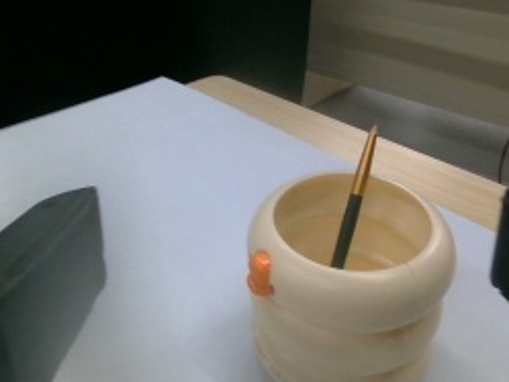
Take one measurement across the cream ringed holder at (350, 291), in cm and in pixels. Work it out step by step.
Physical span ≈ 9.6 cm
Opposite edges: (250, 257), (440, 314)
Span in the image = sqrt((440 - 250)^2 + (314 - 257)^2) = 198 px
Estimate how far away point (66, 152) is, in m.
0.481
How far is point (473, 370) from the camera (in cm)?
25.5
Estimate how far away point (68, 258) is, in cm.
7.7
